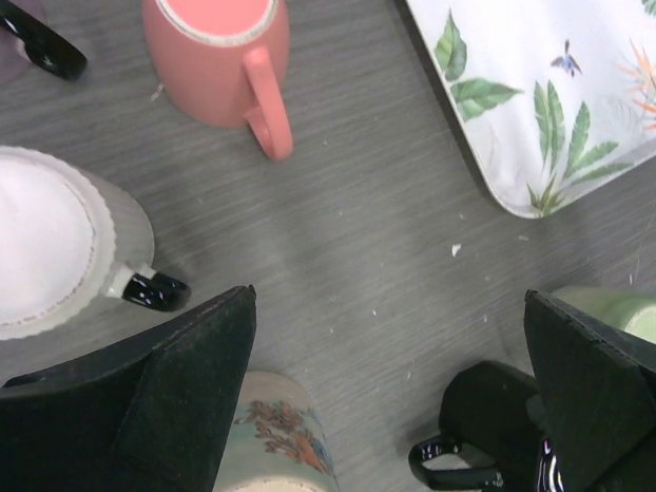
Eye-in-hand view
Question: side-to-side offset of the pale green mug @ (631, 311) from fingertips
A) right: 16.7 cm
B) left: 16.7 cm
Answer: A

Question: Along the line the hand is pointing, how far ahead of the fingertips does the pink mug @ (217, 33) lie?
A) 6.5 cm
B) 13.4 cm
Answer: B

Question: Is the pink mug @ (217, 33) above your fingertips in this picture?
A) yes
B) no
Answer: A

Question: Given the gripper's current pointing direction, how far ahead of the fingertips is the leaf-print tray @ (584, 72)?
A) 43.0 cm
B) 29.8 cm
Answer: B

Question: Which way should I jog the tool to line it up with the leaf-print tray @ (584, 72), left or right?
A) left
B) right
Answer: B

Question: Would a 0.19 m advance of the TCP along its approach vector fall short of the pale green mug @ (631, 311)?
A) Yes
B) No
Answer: B

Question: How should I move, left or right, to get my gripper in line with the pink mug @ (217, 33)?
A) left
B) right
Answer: A

